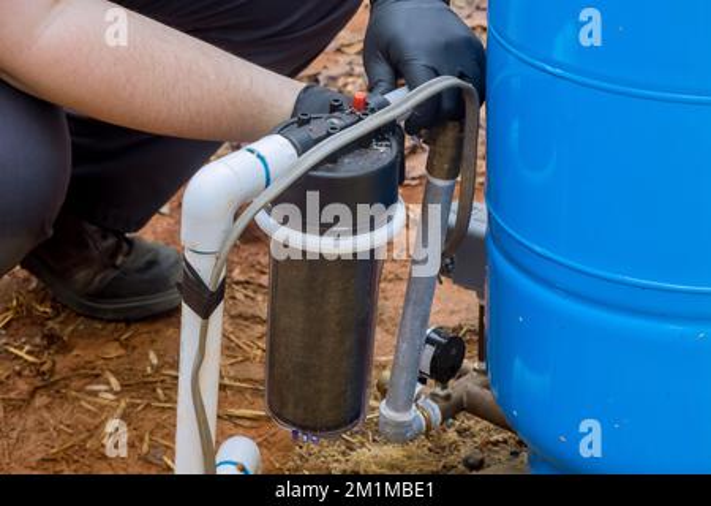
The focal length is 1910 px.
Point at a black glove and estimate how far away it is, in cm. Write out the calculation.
Location: (318, 100)
Opposite edges: (294, 103), (351, 98)
Size in the image = √((351 - 294)² + (103 - 98)²) = 57 px
True size ≈ 6.2 cm
Depth = focal length · true size / size in the image = 1910 · 6.2 / 57 = 207.8 cm
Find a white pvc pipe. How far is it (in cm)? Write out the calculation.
Location: (201, 255)
Opposite edges: (179, 473), (245, 147)
Size in the image = √((245 - 179)² + (473 - 147)²) = 333 px
True size ≈ 31.5 cm
Depth = focal length · true size / size in the image = 1910 · 31.5 / 333 = 180.7 cm
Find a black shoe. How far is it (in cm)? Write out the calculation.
Location: (106, 272)
Opposite edges: (30, 253), (177, 290)
Size in the image = √((177 - 30)² + (290 - 253)²) = 152 px
True size ≈ 21.4 cm
Depth = focal length · true size / size in the image = 1910 · 21.4 / 152 = 268.9 cm
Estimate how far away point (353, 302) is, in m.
1.98
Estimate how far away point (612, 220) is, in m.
1.87
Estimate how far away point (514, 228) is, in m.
1.99
